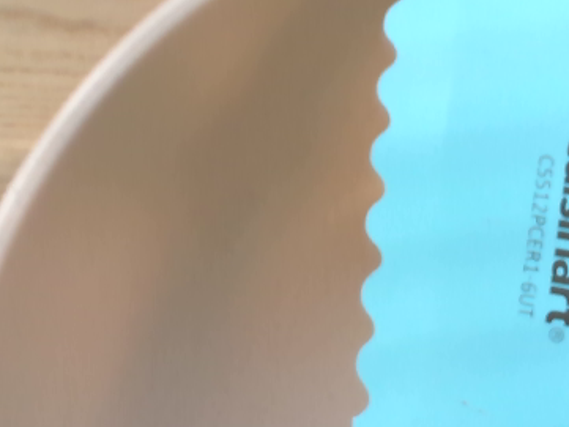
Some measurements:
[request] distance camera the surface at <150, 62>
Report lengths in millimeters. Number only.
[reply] 145
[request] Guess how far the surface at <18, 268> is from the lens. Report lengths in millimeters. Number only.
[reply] 142
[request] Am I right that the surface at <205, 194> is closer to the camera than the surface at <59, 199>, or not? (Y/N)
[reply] N
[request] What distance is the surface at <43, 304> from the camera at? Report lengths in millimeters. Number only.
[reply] 153
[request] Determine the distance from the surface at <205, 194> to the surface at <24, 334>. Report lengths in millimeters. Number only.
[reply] 48
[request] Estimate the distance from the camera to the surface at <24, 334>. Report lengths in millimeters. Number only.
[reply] 150
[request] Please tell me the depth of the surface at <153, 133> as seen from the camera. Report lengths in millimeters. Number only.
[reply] 159
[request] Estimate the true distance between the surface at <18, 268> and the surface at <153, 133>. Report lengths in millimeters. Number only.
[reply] 33
